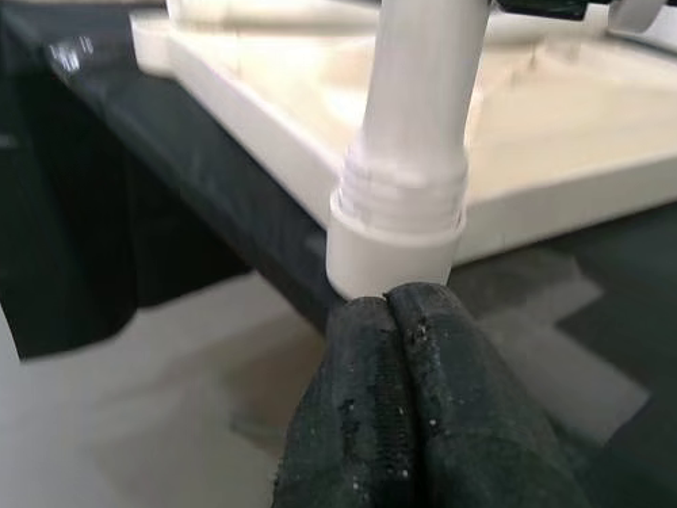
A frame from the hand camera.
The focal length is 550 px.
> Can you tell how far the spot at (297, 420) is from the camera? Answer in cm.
6.9 cm
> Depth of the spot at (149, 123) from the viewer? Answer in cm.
34.0 cm
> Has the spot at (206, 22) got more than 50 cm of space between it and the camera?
no
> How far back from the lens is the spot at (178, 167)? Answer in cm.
29.9 cm
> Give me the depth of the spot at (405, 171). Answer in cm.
18.4 cm
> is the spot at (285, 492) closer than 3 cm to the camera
no
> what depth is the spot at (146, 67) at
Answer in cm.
41.2 cm
